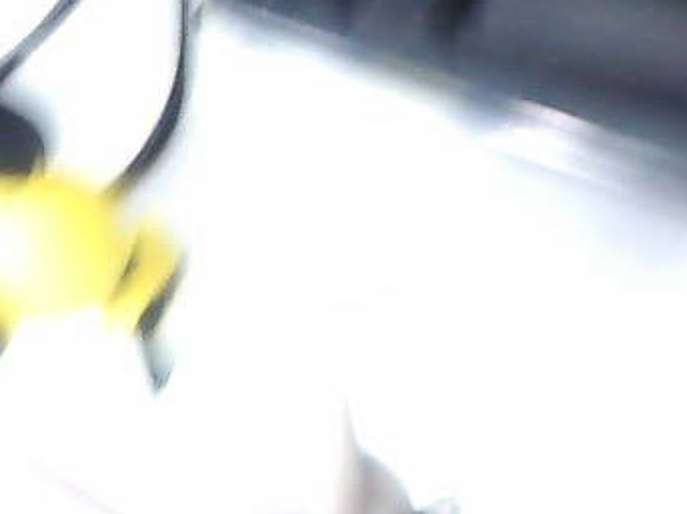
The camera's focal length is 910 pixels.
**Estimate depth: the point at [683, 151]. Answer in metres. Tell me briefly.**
The camera sees the point at [683, 151] at a depth of 0.138 metres.

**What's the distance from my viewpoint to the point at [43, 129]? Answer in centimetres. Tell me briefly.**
Seen from the camera, the point at [43, 129] lies at a depth of 23.2 centimetres.

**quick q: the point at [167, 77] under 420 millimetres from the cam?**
Yes.

